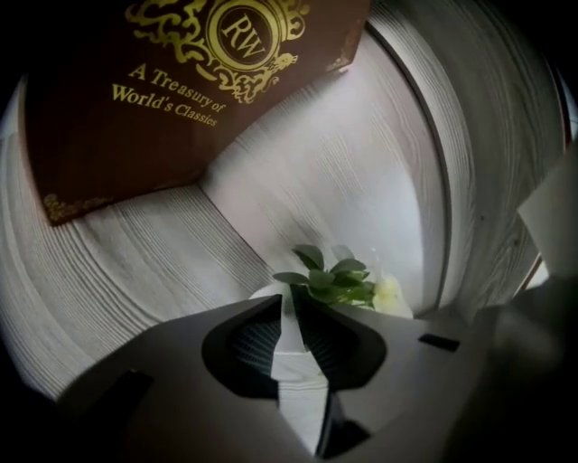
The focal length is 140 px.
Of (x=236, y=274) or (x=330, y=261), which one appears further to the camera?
(x=330, y=261)

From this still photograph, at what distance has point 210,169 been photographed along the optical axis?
5.61 inches

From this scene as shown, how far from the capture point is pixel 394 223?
15.5cm

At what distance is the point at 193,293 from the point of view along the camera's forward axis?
98 millimetres

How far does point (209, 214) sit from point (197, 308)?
10.8cm

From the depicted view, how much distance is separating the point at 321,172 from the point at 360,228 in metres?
0.087

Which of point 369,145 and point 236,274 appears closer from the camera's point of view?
point 369,145

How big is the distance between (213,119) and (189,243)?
0.111 metres

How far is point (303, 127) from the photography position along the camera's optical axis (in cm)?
11.5

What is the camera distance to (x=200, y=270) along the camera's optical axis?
0.114m

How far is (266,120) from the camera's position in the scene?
0.114 metres

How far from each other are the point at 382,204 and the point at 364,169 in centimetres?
4.9

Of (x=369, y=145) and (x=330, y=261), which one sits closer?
(x=369, y=145)

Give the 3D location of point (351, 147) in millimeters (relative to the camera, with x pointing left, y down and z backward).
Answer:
(-63, -85, -120)

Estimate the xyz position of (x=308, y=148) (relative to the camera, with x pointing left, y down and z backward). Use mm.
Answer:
(-18, -83, -126)

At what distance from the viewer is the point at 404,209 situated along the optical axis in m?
0.143

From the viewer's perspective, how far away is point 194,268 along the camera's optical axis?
0.110 m
